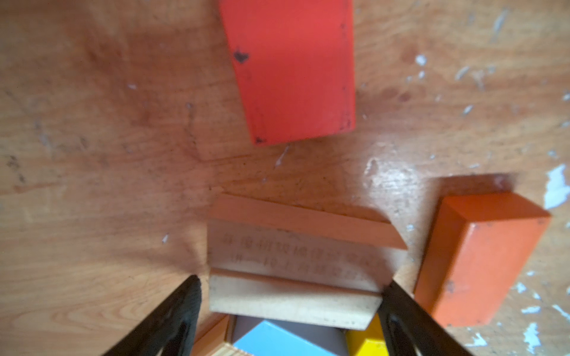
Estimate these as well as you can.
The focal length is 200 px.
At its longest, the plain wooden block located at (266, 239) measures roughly 7.4 centimetres.
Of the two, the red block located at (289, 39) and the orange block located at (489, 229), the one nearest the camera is the red block.
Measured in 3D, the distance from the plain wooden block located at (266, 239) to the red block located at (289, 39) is 5.9 centimetres.
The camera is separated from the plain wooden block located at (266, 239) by 7.2 centimetres.
